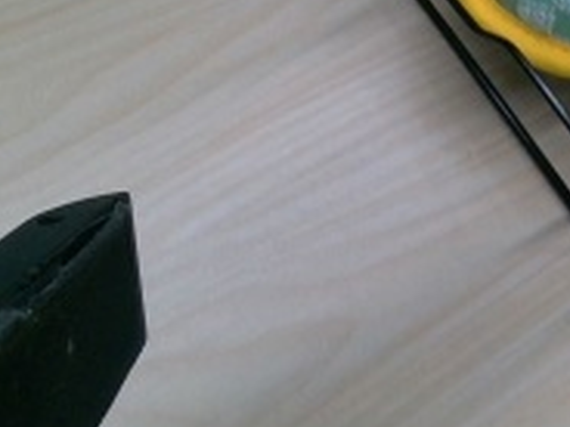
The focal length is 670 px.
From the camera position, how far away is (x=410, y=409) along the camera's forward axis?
21.2 cm

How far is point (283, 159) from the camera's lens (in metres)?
0.249

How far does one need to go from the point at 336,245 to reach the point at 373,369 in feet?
0.144

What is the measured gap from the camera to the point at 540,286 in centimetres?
22.4

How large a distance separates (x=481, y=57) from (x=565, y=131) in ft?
0.149

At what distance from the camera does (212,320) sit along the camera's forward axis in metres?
0.228

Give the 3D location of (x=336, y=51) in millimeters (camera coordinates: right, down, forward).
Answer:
(21, -65, 266)

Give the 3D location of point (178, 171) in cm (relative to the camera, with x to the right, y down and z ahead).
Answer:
(-3.6, -1.5, 24.9)

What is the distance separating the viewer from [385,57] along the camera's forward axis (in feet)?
0.863

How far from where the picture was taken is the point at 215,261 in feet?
0.772

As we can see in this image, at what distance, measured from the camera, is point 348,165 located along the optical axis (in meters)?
0.246

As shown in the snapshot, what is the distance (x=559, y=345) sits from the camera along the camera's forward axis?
21.6 cm

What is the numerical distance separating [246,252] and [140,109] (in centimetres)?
6.9

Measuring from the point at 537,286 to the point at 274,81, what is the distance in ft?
0.408

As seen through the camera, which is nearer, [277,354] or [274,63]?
[277,354]

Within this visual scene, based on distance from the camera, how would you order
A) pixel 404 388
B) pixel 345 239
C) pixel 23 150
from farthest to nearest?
pixel 23 150 → pixel 345 239 → pixel 404 388

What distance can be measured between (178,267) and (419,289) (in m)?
0.081

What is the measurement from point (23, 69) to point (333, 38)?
116 millimetres

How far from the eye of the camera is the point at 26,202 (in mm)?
248

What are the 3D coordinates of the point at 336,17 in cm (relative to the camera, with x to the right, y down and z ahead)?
(2.1, -8.0, 27.2)

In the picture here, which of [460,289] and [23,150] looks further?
[23,150]

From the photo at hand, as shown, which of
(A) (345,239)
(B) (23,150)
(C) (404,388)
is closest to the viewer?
(C) (404,388)

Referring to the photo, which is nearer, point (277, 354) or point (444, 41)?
point (277, 354)
